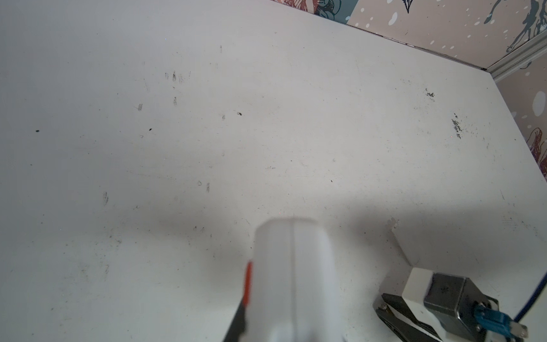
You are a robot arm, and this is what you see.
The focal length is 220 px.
What distance separates the surface at (39, 151) from the camera, in centimeters?
Answer: About 22.4 cm.
Report the depth value at the surface at (422, 250). (Unit: centimeters)
Answer: About 33.0 cm.
The surface at (386, 109) is how far from the camera, in centimeters?
Answer: About 41.8 cm.
i need the depth for the surface at (534, 79)
(Unit: centimeters)
Answer: About 58.4 cm.
What's the depth to the surface at (47, 116), in centimeters?
Answer: About 23.6 cm.
Give me the depth of the surface at (529, 133). (Unit: centimeters)
Answer: About 59.8 cm.
What's the z-distance of the surface at (293, 189) from the camera, in centimeters?
Answer: About 29.6 cm.
